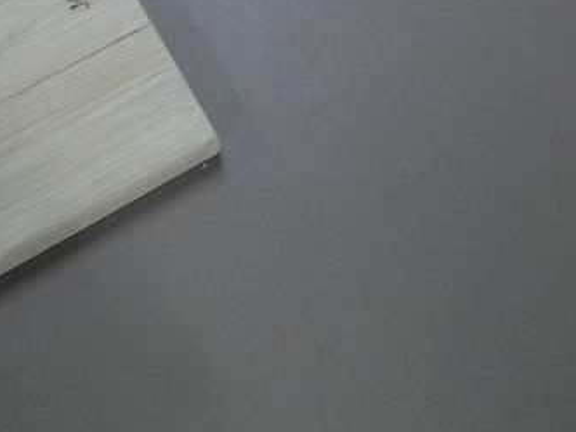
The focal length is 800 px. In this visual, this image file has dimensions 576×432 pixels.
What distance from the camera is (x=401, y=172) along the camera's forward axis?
358 millimetres

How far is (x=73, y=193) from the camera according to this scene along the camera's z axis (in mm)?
342

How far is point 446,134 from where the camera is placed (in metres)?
0.36

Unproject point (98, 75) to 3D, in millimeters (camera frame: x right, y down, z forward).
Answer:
(-84, -62, 353)

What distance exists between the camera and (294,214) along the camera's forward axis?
35.5 centimetres

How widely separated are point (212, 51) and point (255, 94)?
1.18 inches

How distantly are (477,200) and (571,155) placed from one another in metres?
0.05

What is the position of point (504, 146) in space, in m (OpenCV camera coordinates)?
(0.097, -0.031, 0.359)

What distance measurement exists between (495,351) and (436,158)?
87 millimetres

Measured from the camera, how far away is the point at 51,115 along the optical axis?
13.77 inches

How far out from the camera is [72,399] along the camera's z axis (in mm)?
341

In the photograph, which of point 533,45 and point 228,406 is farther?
point 533,45

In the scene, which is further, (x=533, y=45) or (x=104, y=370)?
(x=533, y=45)

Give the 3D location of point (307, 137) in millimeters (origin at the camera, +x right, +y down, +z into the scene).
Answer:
(9, -35, 362)

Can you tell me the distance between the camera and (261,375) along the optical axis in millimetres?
341

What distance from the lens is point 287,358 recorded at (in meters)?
0.34

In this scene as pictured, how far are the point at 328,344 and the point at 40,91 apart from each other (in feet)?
0.55

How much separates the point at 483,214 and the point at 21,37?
0.724 feet

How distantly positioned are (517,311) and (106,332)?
175mm

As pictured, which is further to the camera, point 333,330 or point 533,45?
point 533,45

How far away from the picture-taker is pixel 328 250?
1.152ft
